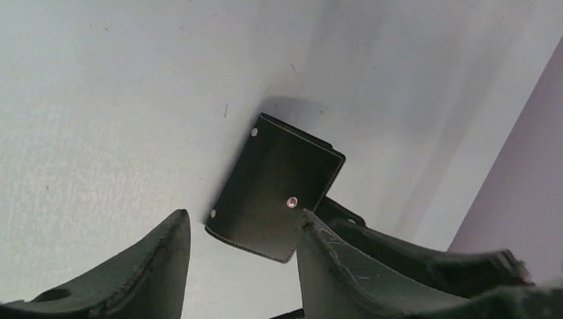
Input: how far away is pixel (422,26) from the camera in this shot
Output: About 0.407 m.
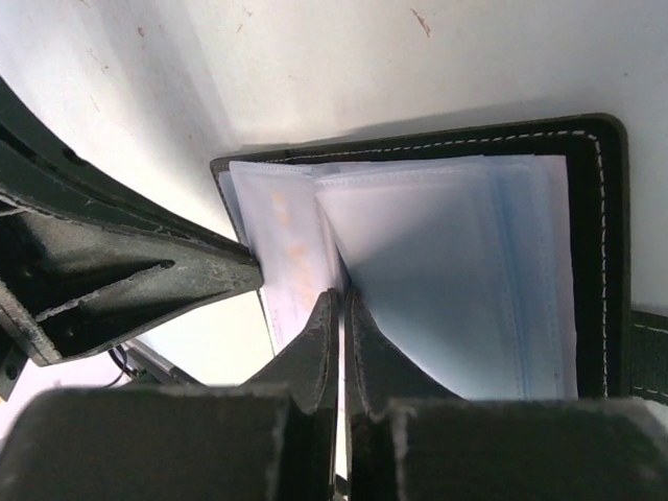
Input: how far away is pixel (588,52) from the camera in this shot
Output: About 0.076 m.
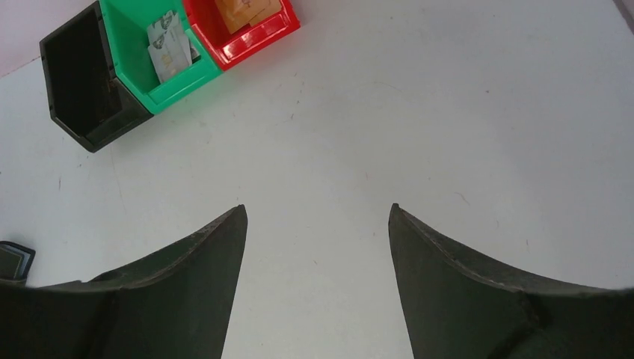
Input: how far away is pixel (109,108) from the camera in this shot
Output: About 0.470 m.
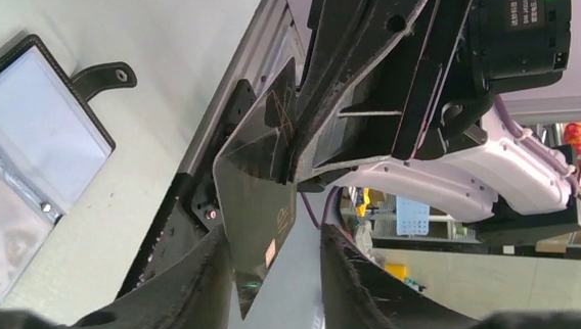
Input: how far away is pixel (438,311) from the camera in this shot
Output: About 0.076 m.
